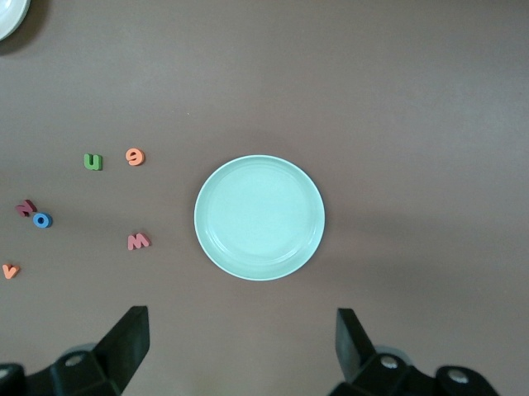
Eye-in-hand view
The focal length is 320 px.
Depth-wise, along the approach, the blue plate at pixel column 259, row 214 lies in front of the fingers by 34.3 cm.
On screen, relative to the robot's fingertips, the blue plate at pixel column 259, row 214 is higher.
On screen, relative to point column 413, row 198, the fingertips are lower.
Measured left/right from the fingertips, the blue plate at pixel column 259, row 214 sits 0.4 cm to the right.
